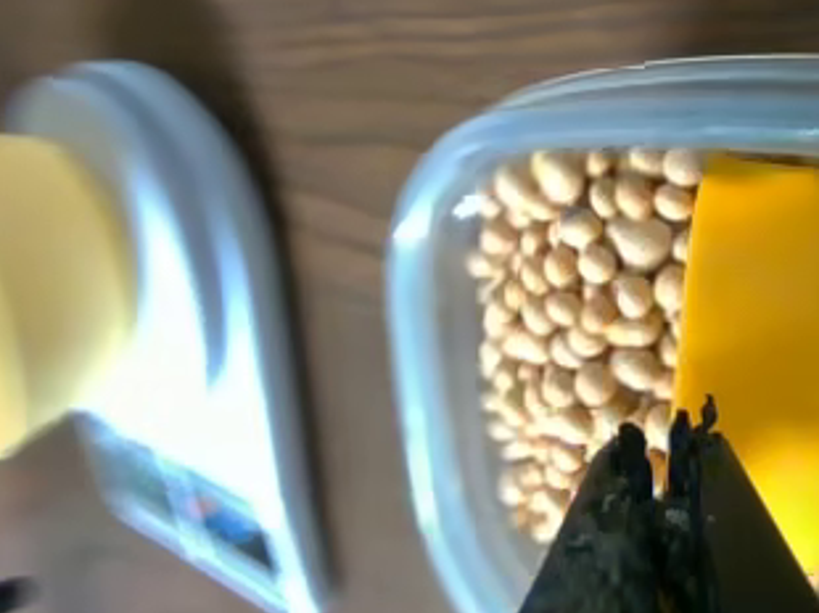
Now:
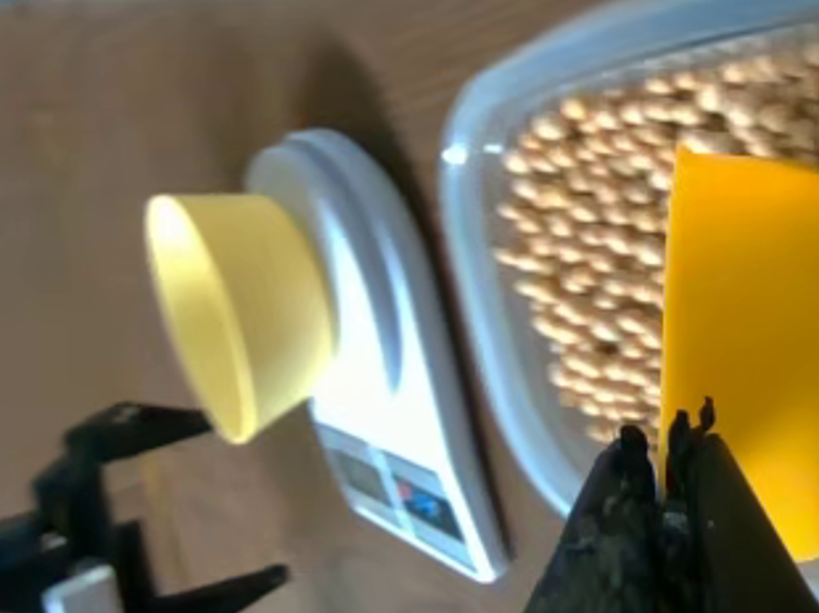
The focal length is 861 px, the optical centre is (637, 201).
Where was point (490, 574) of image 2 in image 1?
[308, 611]
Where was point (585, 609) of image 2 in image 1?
on the gripper
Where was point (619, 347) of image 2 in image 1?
hidden
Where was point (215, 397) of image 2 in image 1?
out of view
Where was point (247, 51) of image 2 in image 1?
out of view
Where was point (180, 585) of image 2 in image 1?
out of view
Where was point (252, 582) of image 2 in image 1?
out of view
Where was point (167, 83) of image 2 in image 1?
out of view
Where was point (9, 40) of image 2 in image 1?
out of view
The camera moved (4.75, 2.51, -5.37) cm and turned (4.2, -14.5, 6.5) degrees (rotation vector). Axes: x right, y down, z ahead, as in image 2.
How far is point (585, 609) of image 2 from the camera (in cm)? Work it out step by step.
Match in image 1: it moves with the camera, so can't triangulate
Depth: about 6.5 cm
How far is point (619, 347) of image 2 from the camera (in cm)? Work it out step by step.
Match in image 1: hidden, so can't triangulate
Depth: about 20.9 cm
